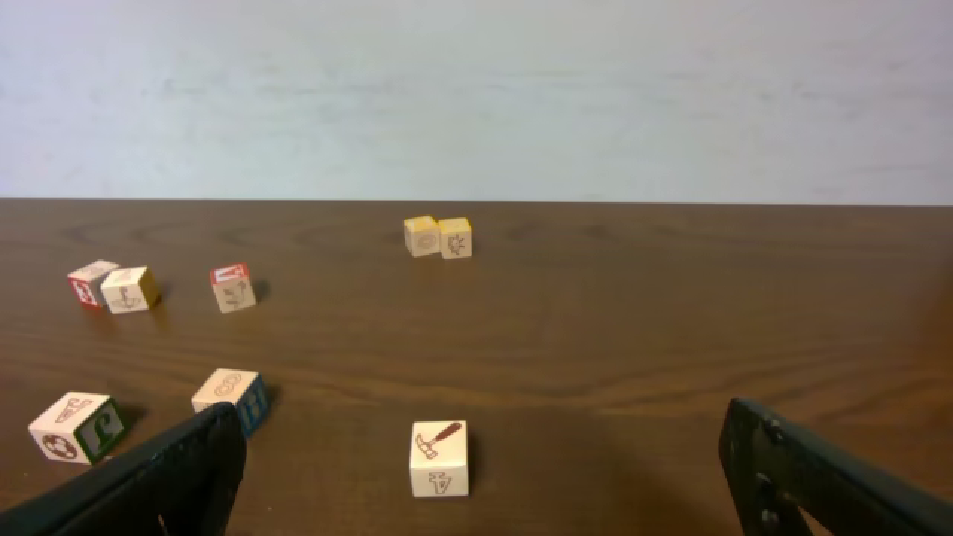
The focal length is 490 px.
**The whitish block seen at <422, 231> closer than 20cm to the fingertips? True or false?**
false

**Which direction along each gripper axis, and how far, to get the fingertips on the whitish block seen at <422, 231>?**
left by 5.2cm / down by 9.7cm / forward by 37.9cm

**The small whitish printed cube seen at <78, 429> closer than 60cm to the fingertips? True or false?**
true

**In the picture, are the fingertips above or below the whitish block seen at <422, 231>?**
below

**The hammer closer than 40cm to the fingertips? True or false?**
true

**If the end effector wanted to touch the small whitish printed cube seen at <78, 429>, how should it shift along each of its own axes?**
left by 22.6cm / down by 12.7cm / forward by 13.6cm

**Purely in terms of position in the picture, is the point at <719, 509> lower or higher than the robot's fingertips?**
lower

